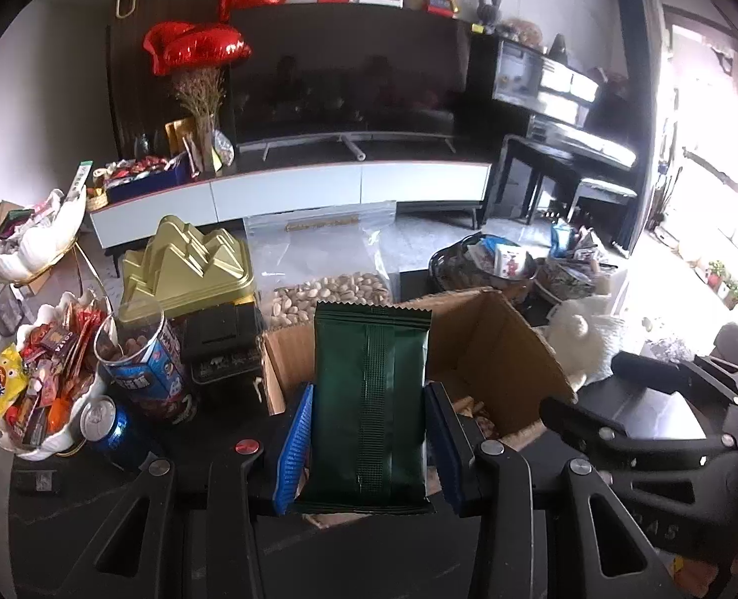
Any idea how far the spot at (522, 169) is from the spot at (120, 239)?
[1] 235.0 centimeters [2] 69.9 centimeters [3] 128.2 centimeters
1
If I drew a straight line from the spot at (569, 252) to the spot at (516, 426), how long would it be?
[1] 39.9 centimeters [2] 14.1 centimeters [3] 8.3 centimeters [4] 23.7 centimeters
1
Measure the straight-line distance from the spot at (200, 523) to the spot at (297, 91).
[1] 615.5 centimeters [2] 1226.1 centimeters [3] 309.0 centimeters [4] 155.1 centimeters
4
